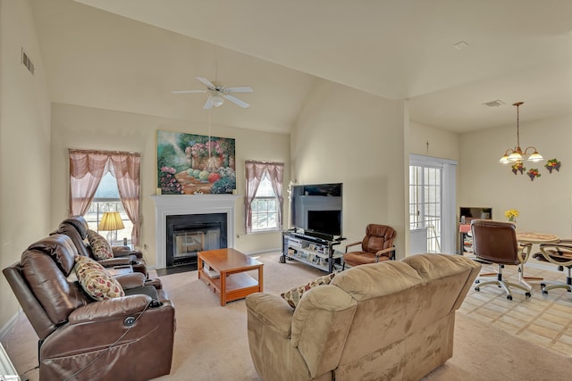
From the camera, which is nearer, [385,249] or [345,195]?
[385,249]

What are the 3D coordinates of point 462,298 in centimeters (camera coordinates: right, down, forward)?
(141, 86, 212)

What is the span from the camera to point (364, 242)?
455 cm

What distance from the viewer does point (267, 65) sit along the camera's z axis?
497 centimetres

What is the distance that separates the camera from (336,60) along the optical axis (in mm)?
2914

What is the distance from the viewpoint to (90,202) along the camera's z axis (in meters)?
4.59

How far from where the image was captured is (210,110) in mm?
5469

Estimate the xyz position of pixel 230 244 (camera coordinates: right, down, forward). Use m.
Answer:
(-1.23, 1.20, 5.85)

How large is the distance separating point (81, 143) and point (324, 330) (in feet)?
16.8

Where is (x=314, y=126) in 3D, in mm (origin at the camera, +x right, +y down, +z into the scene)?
(627, -1434, 5938)

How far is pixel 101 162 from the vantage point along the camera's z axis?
4.64 m

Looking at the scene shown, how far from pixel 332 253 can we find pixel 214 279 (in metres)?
1.96

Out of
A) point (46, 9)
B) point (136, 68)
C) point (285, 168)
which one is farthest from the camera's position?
point (285, 168)

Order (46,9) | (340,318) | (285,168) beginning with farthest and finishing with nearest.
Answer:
(285,168) → (46,9) → (340,318)

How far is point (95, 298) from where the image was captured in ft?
6.92

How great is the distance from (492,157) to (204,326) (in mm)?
6408

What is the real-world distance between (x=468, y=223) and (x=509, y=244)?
256cm

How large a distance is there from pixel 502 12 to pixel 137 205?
5.52 metres

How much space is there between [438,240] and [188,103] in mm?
6008

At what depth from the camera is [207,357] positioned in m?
2.40

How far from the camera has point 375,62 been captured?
9.68 ft
